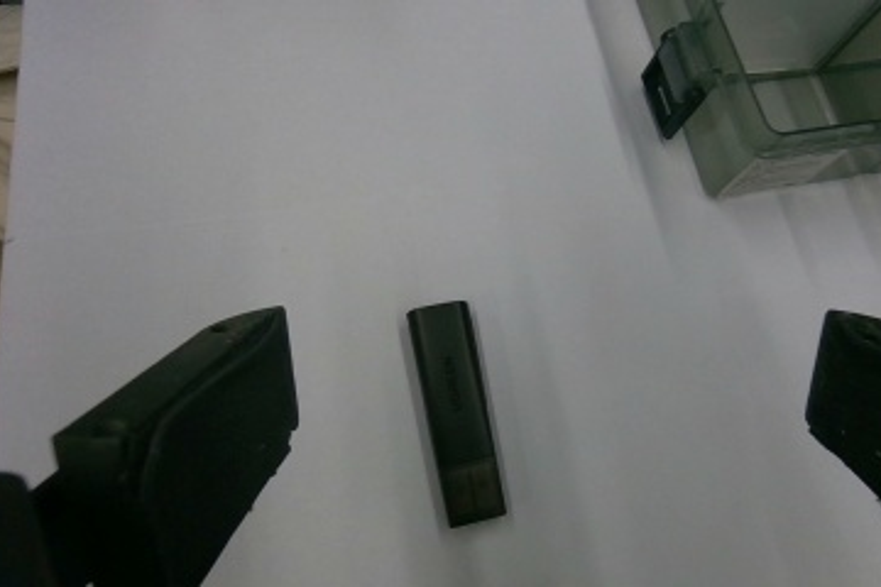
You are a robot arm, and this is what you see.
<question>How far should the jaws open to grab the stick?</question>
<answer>1.6 centimeters</answer>
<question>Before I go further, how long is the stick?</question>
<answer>6.1 centimeters</answer>
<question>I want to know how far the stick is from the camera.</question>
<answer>14.9 centimeters</answer>
